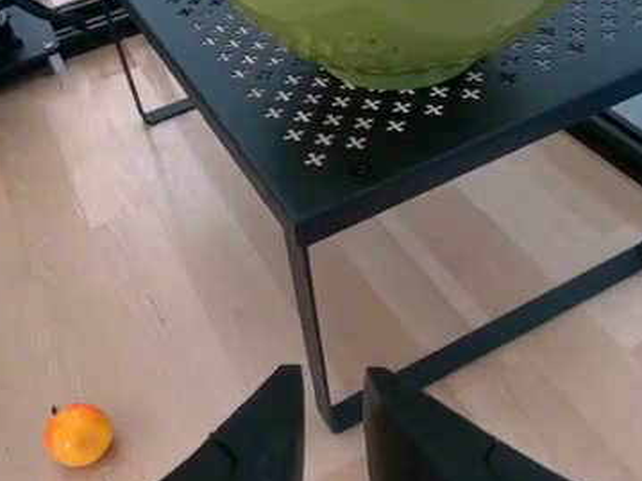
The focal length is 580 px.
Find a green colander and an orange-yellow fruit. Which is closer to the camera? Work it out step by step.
Green colander: at (396, 29), depth ≈ 15.8 cm
Orange-yellow fruit: at (77, 433), depth ≈ 28.7 cm
Depths: 15.8 < 28.7
Closer to the camera: green colander
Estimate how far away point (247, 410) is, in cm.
8.5
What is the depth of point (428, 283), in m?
0.35
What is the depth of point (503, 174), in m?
0.40
